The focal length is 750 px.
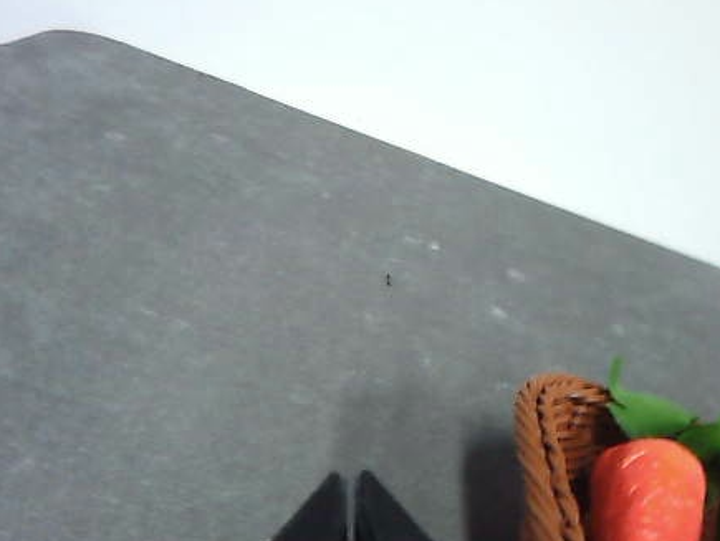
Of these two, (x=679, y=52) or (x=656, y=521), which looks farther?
(x=679, y=52)

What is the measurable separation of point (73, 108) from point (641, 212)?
21.02 inches

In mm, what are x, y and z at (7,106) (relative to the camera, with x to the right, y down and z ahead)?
(-243, -113, 529)

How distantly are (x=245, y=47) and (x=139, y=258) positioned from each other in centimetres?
36.4

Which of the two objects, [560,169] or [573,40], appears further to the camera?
[560,169]

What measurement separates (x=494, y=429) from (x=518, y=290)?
18.7cm

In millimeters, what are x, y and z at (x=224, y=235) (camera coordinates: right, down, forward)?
(-85, -22, 473)

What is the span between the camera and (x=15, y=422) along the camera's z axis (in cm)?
28.7

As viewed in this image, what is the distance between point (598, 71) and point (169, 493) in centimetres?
57.4

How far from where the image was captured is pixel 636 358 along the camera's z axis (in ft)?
1.73

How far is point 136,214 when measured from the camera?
458mm

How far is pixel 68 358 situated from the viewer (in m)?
0.33

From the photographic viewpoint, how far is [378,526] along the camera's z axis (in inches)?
4.06

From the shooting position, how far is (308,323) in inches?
16.55

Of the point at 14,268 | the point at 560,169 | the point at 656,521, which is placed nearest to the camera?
the point at 656,521

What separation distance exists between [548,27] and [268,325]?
0.43 m

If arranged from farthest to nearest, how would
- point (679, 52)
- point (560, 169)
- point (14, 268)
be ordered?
point (560, 169) > point (679, 52) > point (14, 268)

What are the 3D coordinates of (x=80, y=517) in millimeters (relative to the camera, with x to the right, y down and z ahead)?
(-98, 86, 260)

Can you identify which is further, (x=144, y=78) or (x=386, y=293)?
(x=144, y=78)

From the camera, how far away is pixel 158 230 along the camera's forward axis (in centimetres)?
45.0

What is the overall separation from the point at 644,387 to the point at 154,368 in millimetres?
321

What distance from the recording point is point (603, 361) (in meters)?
0.50

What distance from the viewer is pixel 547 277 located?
60.0cm
